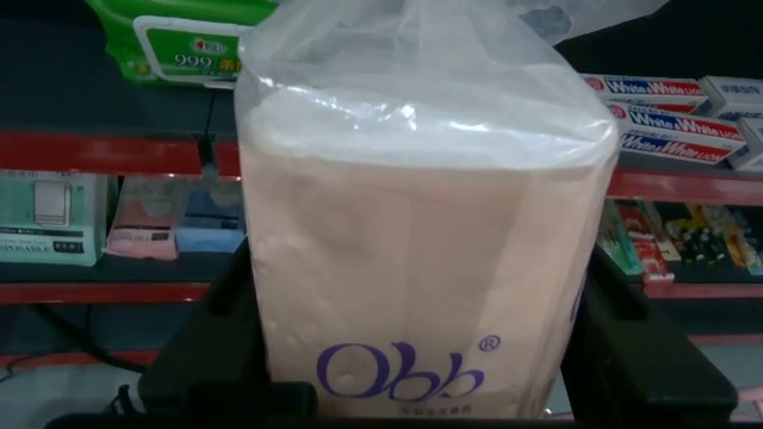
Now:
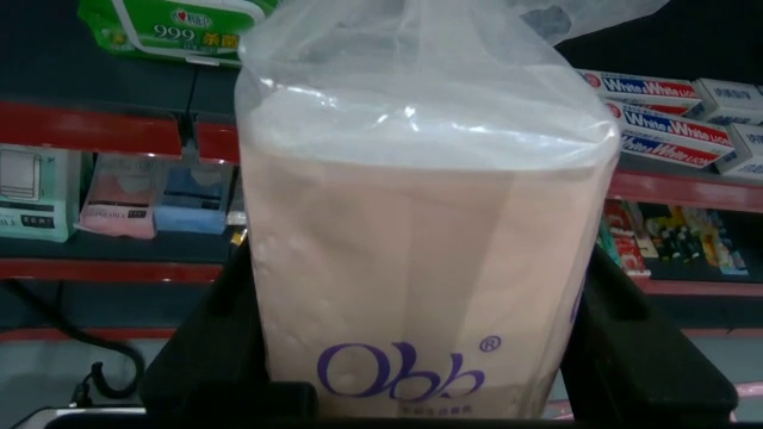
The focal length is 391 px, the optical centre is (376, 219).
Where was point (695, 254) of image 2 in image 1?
[720, 255]
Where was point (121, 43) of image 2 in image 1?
[144, 73]
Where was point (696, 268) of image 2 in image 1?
[722, 270]
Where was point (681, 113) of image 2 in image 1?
[689, 111]
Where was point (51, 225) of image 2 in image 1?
[81, 250]
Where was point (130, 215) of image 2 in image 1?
[153, 237]
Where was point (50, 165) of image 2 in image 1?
[80, 192]
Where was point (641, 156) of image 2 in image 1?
[651, 155]
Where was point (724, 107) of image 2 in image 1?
[732, 103]
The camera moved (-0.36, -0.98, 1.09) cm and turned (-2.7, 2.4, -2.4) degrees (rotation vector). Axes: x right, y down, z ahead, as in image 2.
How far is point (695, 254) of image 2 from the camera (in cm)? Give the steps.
In image 1: (720, 255)
Lens distortion: small
Without the rotation = (720, 255) rotated by (2.7, -2.4, 2.4) degrees = (689, 249)
Disparity in x = 689 - 695 = -6 px, too small to triangulate
Depth ≈ 97.0 cm
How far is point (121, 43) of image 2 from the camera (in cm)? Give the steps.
In image 1: (144, 73)
Lens distortion: small
Without the rotation = (144, 73) rotated by (2.7, -2.4, 2.4) degrees = (123, 37)
Disparity in y = 37 - 43 = -6 px, too small to triangulate
Depth ≈ 35.1 cm
